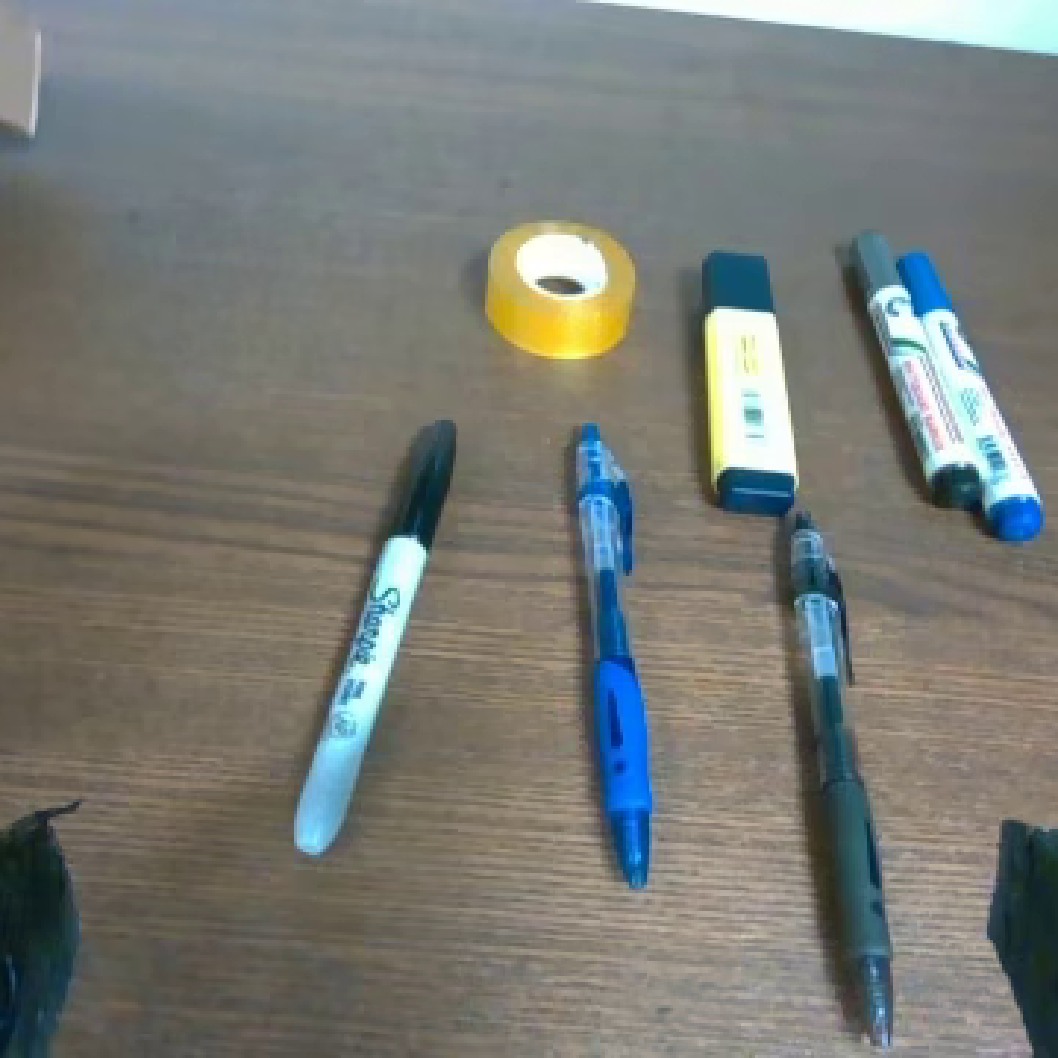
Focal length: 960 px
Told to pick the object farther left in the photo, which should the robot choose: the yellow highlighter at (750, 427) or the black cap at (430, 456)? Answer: the black cap
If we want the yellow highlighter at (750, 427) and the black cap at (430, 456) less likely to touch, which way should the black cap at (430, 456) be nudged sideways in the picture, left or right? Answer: left
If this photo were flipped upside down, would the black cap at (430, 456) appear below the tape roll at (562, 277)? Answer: no
